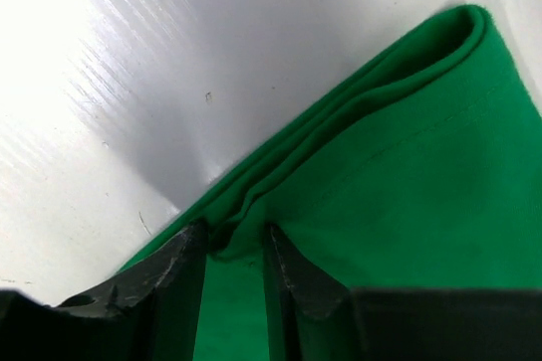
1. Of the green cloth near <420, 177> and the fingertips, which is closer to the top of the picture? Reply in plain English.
The green cloth near <420, 177> is closer to the top edge than the fingertips.
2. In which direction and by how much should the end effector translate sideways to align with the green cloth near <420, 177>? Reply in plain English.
Around 6.8 cm right.
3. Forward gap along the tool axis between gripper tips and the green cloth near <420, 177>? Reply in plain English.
About 1.0 cm along the axis.
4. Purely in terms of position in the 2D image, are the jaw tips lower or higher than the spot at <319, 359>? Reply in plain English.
In the 2D image, the jaw tips appear higher than the spot at <319, 359>.
